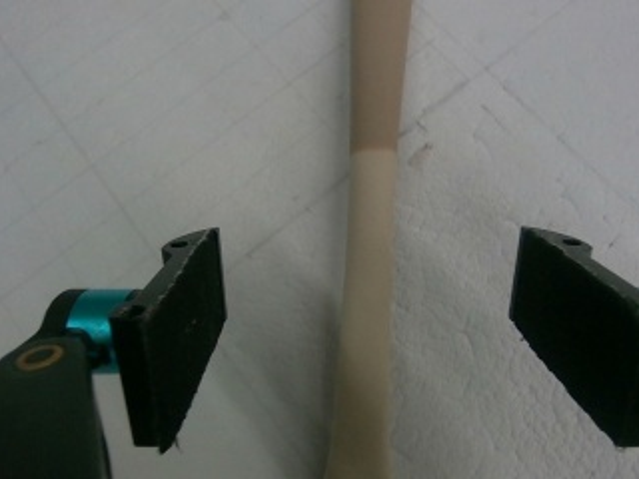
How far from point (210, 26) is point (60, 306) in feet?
0.40

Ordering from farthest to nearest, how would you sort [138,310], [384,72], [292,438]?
[384,72] → [292,438] → [138,310]

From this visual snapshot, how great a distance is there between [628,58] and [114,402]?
197 mm

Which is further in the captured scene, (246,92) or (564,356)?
(246,92)

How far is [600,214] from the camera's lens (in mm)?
137

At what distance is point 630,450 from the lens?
12.2cm

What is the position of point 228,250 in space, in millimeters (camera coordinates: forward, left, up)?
(141, 29, -4)

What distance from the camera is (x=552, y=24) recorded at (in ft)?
0.50

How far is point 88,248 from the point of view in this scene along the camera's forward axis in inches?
5.64

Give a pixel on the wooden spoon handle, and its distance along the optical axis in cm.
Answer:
[370, 300], 13.1 cm

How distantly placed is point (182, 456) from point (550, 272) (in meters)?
0.11

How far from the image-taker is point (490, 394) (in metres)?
0.13

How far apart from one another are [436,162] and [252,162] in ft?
0.20

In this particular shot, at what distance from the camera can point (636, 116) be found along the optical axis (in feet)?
0.47

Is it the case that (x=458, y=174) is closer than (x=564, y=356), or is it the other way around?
(x=564, y=356)

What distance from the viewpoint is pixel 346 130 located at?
0.485 feet

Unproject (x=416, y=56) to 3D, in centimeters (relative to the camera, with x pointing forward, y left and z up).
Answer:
(15.3, -3.4, 6.5)

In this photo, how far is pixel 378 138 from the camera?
5.52 inches
